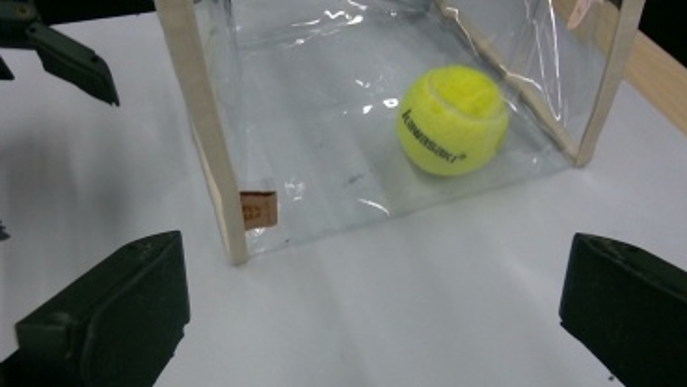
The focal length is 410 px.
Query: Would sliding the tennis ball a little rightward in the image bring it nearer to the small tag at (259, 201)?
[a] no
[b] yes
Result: a
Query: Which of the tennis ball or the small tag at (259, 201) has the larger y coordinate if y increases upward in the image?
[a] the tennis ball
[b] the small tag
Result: a
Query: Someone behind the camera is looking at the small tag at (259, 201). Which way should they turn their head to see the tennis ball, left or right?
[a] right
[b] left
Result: a
